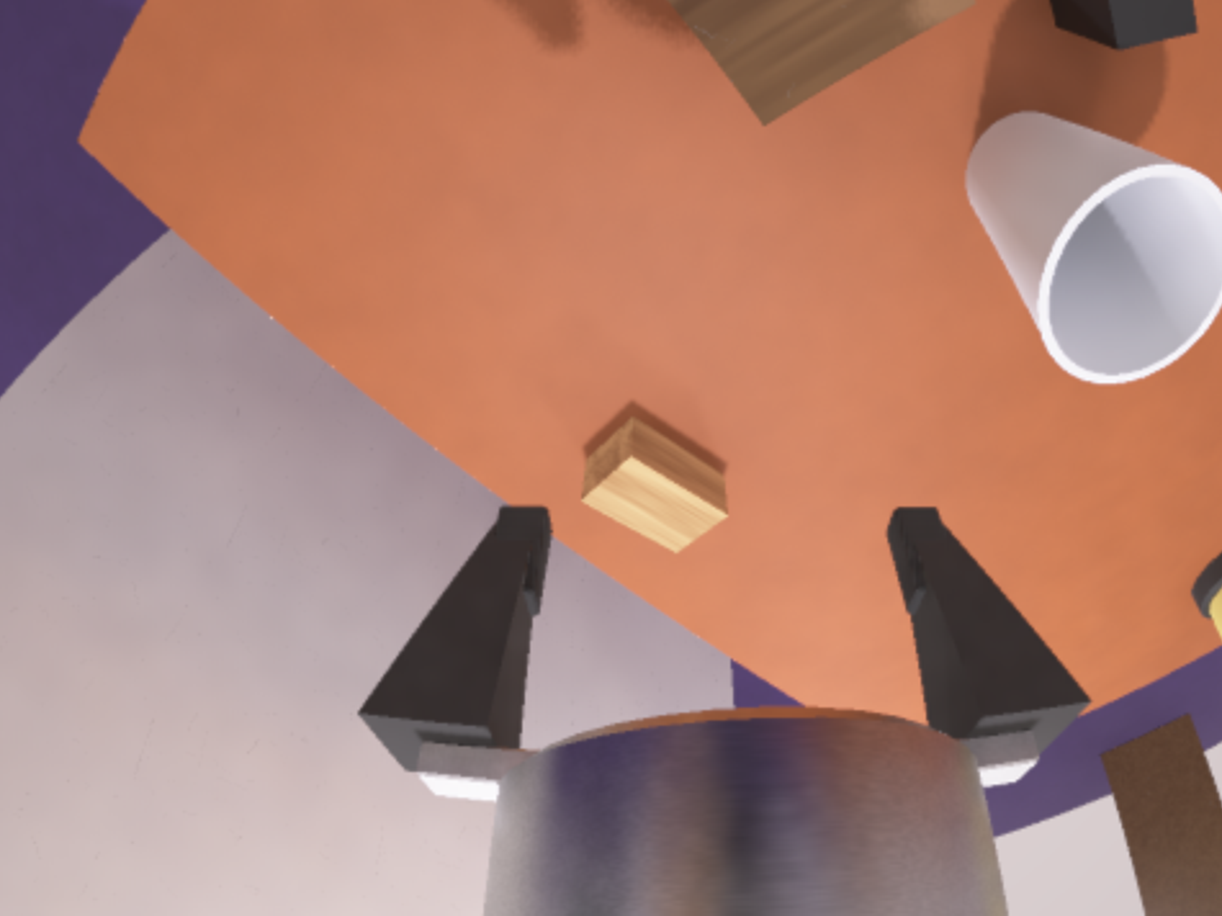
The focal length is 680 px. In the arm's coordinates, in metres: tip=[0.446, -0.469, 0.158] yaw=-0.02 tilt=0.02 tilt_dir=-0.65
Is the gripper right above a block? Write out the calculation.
Block: at (654, 487)
Going straight down, the gripper lands at: (697, 233)
Error right in the image ≈ -0.015 m
Error up in the image ≈ -0.102 m
Image right, in the arm's axes = (cos(yaw), sin(yaw)) = (cos(-0.02), sin(-0.02)) = (1.000, -0.020)
Image up, in the arm's axes = (-sin(yaw), cos(yaw)) = (0.020, 1.000)
Move = error right · image right + error up · image up = -0.015 · (1.000, -0.020) + (-0.102) · (0.020, 1.000) = (-0.017, -0.102) m
New position = tip + move = (0.446, -0.469) + (-0.017, -0.102) = (0.429, -0.571) m
Distance to move = √((-0.017)² + (-0.102)²) = 0.103 m
Lined up (within 0.02 m)? 0.103 ≥ 0.02, so no
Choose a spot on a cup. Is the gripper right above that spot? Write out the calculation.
Cup: at (1122, 250)
Going straight down, the gripper lands at: (697, 233)
Error right in the image ≈ 0.146 m
Error up in the image ≈ 0.023 m (measured parallel to the ground, though from here the point appears below the landing spot)
Image right, in the arm's axes = (cos(yaw), sin(yaw)) = (cos(-0.02), sin(-0.02)) = (1.000, -0.020)
Image up, in the arm's axes = (-sin(yaw), cos(yaw)) = (0.020, 1.000)
Move = error right · image right + error up · image up = 0.146 · (1.000, -0.020) + 0.023 · (0.020, 1.000) = (0.146, 0.020) m
New position = tip + move = (0.446, -0.469) + (0.146, 0.020) = (0.592, -0.449) m
Distance to move = √(0.146² + 0.020²) = 0.147 m
Lined up (within 0.02 m)? 0.147 ≥ 0.02, so no
